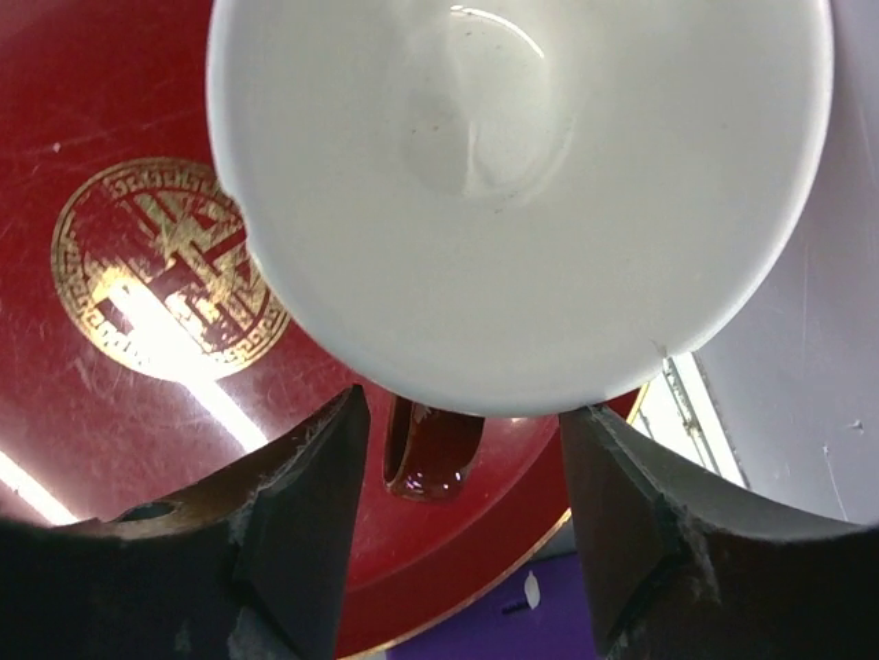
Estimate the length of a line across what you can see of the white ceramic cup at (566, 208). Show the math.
True size: about 10.0 cm
Edge pixels: (242, 208), (801, 208)
Size in pixels = 801 - 242 = 559 px
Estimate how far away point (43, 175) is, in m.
0.166
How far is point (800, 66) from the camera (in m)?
0.104
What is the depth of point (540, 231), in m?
0.123
